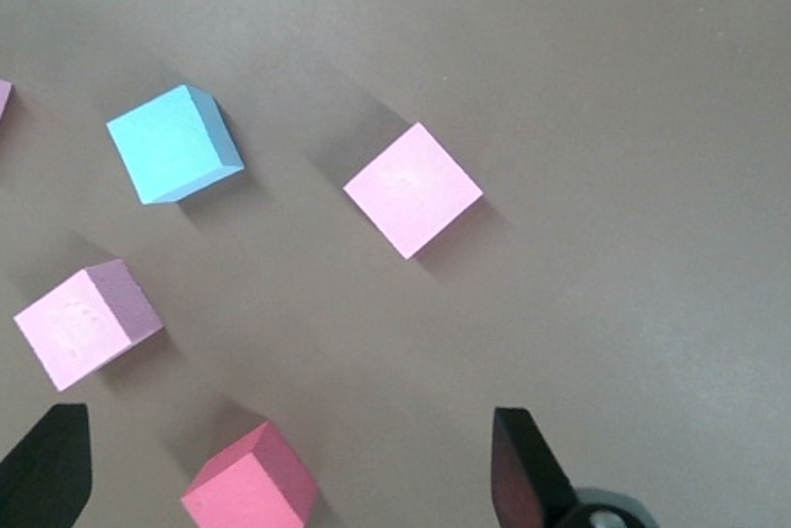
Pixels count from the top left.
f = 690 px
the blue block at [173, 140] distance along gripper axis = 28.6 cm
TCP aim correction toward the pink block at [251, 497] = left: 4.4 cm; down: 16.2 cm
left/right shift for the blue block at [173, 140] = left: 9.4 cm
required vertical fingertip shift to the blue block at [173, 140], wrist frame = up: 6.8 cm
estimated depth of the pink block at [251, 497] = 44.2 cm
